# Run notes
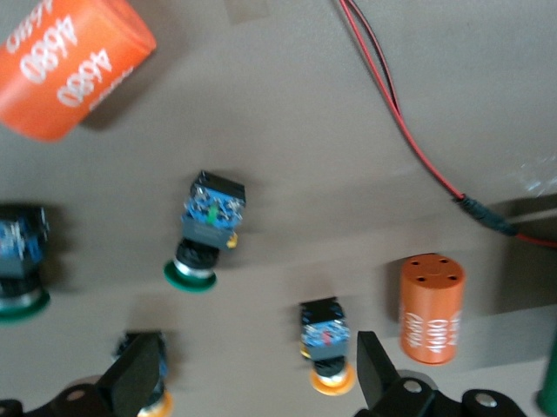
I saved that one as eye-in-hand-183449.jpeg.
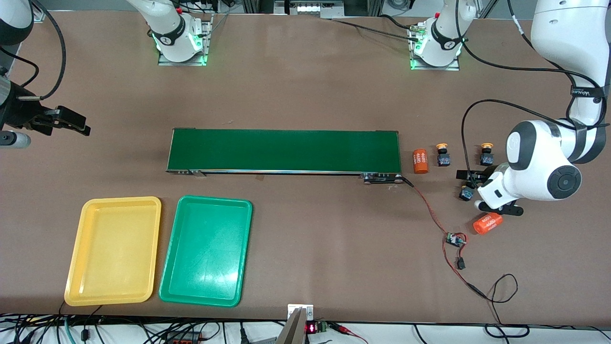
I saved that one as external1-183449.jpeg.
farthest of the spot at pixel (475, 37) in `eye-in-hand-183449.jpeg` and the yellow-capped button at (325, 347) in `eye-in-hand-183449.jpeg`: yellow-capped button at (325, 347) in `eye-in-hand-183449.jpeg`
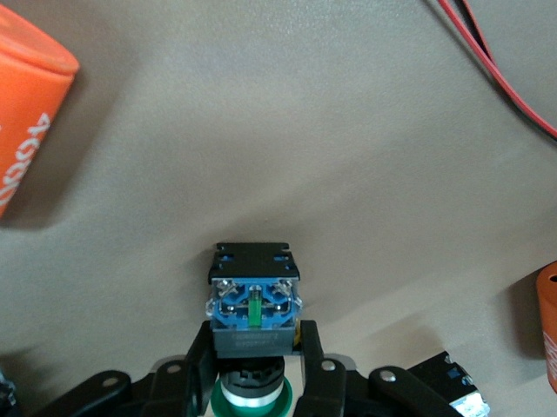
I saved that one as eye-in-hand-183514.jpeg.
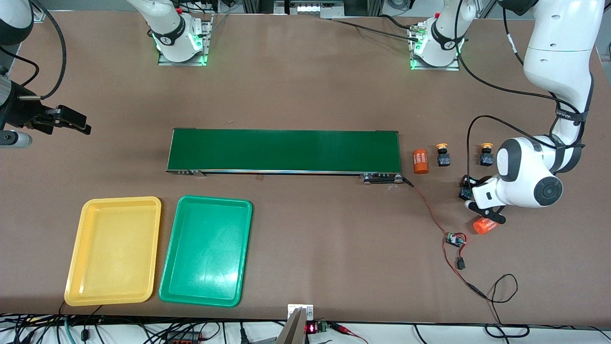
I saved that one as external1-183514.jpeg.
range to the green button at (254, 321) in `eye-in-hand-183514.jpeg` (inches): 5
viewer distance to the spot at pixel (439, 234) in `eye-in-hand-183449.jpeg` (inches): 11
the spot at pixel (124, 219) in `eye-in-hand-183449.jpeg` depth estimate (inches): 10
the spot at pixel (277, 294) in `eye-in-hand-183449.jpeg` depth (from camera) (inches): 11
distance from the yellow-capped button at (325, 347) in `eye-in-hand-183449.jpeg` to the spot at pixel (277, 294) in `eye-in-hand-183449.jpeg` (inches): 2
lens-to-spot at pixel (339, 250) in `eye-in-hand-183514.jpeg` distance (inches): 6
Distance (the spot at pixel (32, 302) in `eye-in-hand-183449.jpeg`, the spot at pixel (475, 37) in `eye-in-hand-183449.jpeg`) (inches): 14
